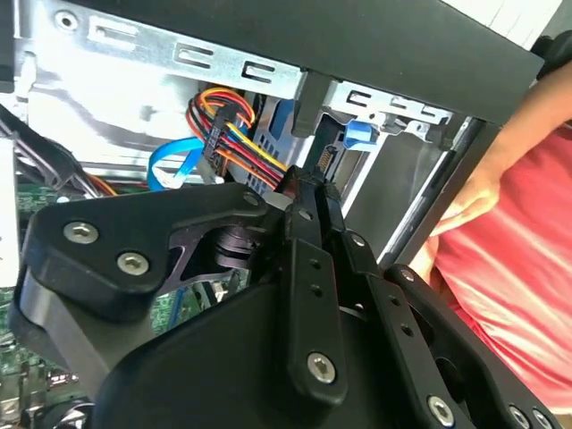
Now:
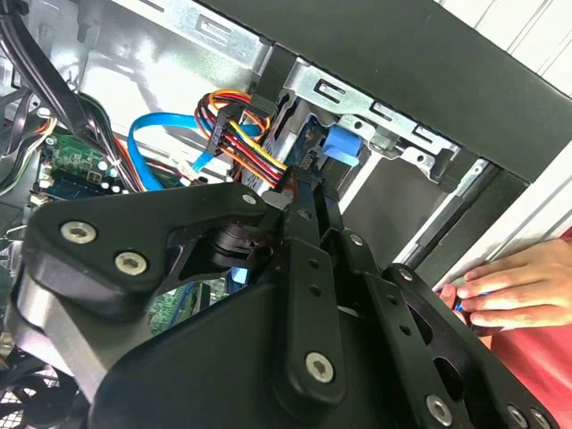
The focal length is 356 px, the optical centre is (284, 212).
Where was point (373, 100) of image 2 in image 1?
[392, 96]
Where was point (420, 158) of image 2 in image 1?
[419, 127]
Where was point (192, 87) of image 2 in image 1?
[134, 89]
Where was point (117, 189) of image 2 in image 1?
hidden
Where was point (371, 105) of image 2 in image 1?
[391, 100]
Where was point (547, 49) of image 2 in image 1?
out of view
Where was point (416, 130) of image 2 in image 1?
[423, 110]
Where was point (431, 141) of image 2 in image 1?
[434, 115]
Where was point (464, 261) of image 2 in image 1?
hidden
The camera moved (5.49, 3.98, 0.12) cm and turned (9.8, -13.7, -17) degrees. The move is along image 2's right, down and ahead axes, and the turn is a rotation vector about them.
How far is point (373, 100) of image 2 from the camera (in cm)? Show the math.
Match in image 1: (392, 96)
Lens distortion: small
Corrected for the turn = (392, 96) rotated by (-9.8, 13.7, 17) degrees = (512, 202)
Disparity in x = 512 - 373 = 139 px
Pixels from centre = 512 - 284 = 228 px
Depth = (focal length * move right - pixels from centre * move ahead) / disparity = (356 * 5.49 - 228 * 0.12) / 139 = (1954.44 - 27.36) / 139 = 1927.08 / 139 = 13.9 cm
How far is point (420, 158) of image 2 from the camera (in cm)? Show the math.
Match in image 1: (419, 127)
Lens distortion: small
Corrected for the turn = (419, 127) rotated by (-9.8, 13.7, 17) degrees = (537, 243)
Disparity in x = 537 - 420 = 117 px
Pixels from centre = 537 - 284 = 253 px
Depth = (focal length * move right - pixels from centre * move ahead) / disparity = (356 * 5.49 - 253 * 0.12) / 117 = (1954.44 - 30.36) / 117 = 1924.08 / 117 = 16.4 cm
